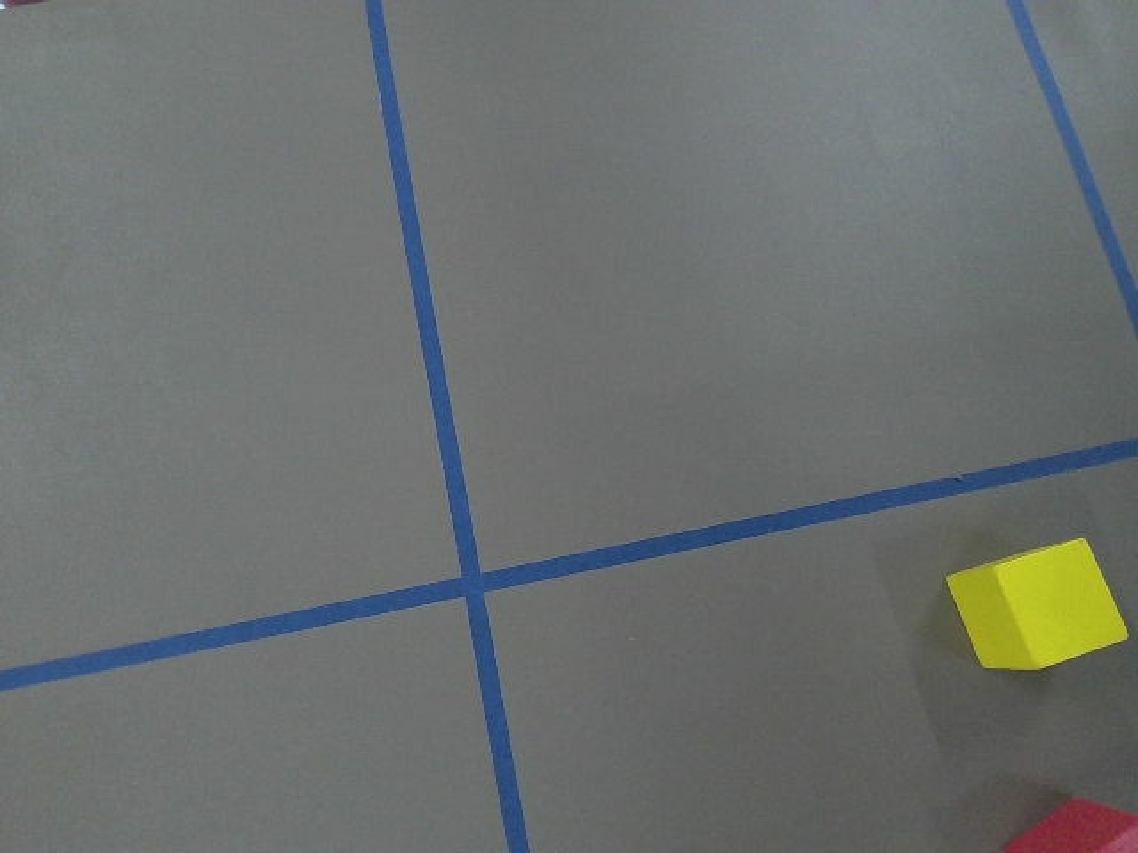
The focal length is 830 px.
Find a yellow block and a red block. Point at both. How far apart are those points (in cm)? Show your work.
Yellow block: at (1037, 608), depth ≈ 38.7 cm
Red block: at (1080, 827), depth ≈ 39.0 cm
Gap across the image ≈ 10.8 cm
Depth gap = 39.0 - 38.7 = 0.3 cm
Total distance = sqrt(gap across the image^2 + depth gap^2) = sqrt(10.8^2 + 0.3^2) = 10.8 cm
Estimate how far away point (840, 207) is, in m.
0.485
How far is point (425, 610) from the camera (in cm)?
42.6
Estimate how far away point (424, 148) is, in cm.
48.5
